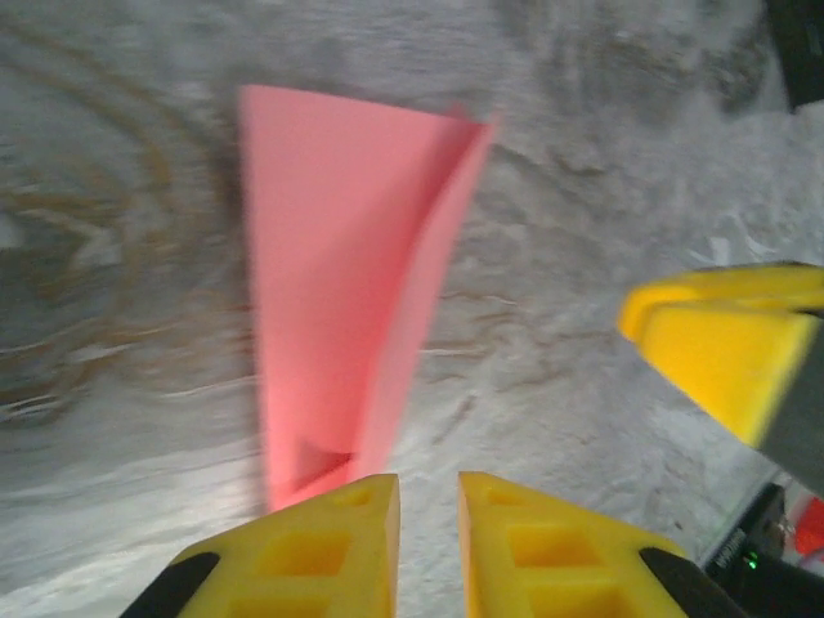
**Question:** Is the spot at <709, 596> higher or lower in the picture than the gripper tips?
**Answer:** lower

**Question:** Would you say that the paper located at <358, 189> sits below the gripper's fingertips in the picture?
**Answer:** no

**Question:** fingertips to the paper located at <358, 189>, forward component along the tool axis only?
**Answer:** 8.1 cm

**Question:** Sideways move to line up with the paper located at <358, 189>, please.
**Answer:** left: 2.0 cm

